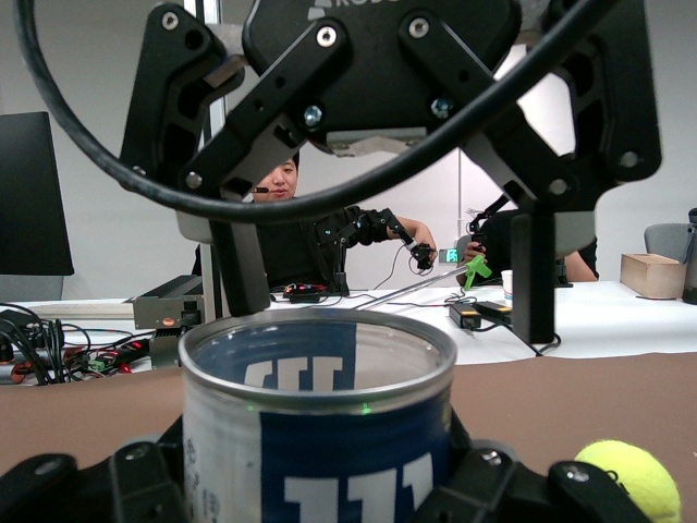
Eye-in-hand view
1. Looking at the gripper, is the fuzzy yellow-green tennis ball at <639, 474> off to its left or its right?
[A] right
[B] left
[A]
